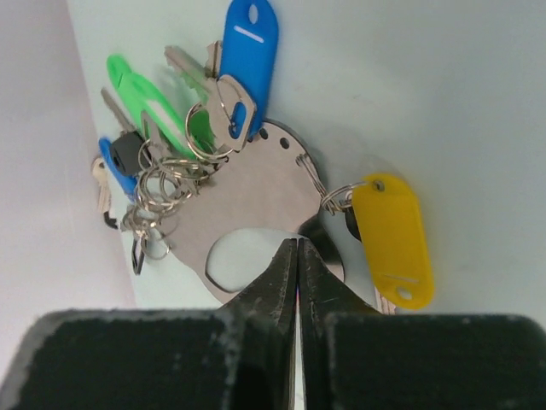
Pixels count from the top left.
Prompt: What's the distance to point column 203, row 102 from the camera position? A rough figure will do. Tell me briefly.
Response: 15cm or so.

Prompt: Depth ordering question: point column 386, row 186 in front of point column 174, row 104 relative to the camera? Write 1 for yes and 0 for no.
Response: 1

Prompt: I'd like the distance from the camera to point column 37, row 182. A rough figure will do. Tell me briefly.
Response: Approximately 25cm.

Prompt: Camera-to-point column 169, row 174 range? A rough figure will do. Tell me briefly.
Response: Somewhere near 19cm.

